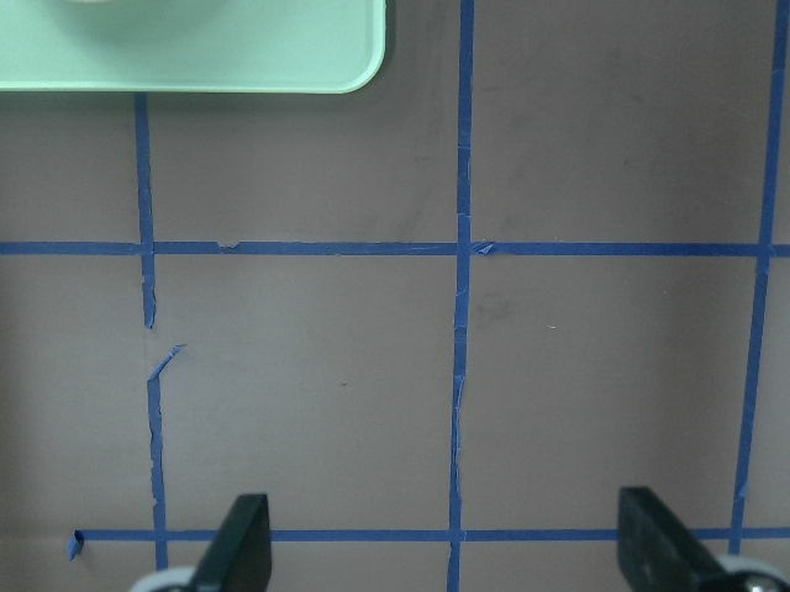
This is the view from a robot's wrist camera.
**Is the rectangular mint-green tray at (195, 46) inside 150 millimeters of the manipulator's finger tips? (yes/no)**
No.

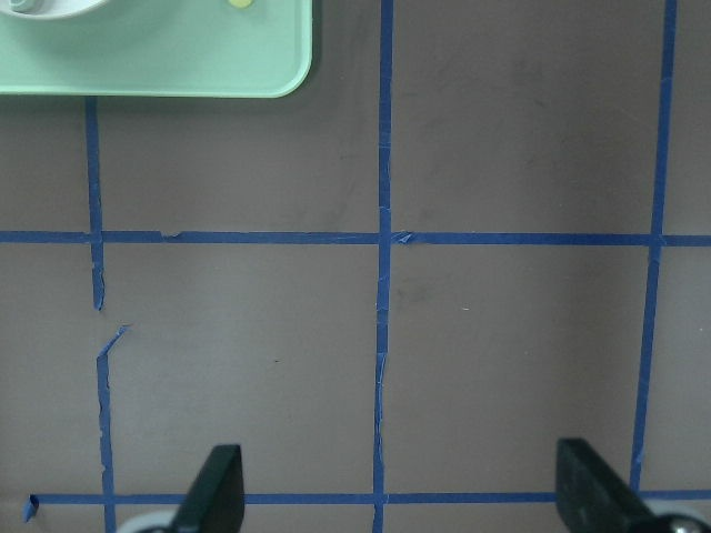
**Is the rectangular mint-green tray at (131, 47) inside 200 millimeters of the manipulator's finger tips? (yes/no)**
No.

